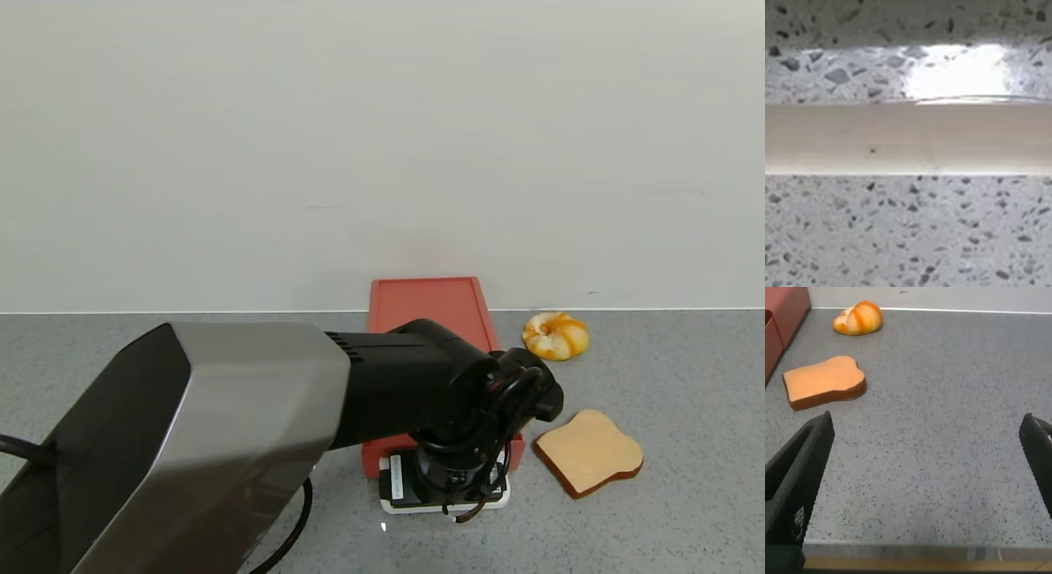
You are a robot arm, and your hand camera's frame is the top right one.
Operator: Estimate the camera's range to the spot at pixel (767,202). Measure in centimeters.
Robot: I'd estimate 17 cm.
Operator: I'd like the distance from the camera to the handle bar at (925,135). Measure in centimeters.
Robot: Depth: 12 cm.
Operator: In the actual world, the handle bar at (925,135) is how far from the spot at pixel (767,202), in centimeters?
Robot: Roughly 6 cm.
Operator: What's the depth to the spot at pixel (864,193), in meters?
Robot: Looks like 0.17 m.
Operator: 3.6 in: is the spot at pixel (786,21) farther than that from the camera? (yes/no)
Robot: Yes.
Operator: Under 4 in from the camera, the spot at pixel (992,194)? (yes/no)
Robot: No.
